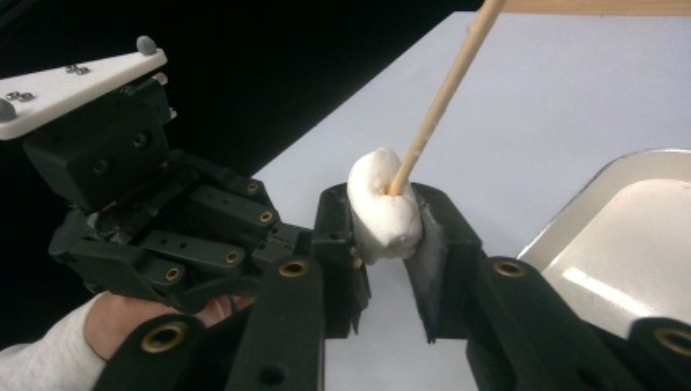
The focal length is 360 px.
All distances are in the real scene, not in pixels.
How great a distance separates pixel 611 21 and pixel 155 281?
410 mm

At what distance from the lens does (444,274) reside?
7.6cm

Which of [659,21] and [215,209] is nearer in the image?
[215,209]

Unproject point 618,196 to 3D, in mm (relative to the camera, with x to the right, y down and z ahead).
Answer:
(163, 1, 210)

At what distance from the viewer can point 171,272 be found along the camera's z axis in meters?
0.150

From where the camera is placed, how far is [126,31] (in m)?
0.747

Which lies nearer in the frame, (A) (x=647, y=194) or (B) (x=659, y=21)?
(A) (x=647, y=194)

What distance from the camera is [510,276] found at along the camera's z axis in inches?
2.69

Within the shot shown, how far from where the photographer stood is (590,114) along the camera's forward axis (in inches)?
10.30

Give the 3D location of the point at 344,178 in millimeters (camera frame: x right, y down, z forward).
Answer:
(0, -17, 361)

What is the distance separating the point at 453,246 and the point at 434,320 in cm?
2.0

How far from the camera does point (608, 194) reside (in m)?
0.209

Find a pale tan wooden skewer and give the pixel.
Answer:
(444, 92)

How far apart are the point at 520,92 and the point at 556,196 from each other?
126mm

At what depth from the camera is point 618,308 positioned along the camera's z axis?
17.4 cm

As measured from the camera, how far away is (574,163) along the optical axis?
241mm

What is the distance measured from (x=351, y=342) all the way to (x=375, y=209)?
0.174 meters

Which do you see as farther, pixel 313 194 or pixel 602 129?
pixel 313 194
